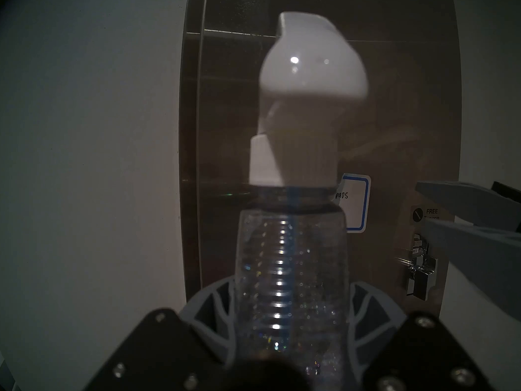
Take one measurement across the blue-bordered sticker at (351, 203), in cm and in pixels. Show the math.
Physical size: about 5.9 cm
Edges: (348, 232), (355, 174)
Apparent size = sqrt((355 - 348)^2 + (232 - 174)^2) = 58 px
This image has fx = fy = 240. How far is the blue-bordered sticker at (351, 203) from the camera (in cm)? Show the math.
Distance = focal length * physical size / apparent size = 240 * 5.9 / 58 = 24.4 cm
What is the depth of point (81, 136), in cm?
19.3
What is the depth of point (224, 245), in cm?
20.2
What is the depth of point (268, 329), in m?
0.088
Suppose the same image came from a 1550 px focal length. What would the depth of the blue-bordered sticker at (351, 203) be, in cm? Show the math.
Distance = focal length * physical size / apparent size = 1550 * 5.9 / 58 = 157.7 cm
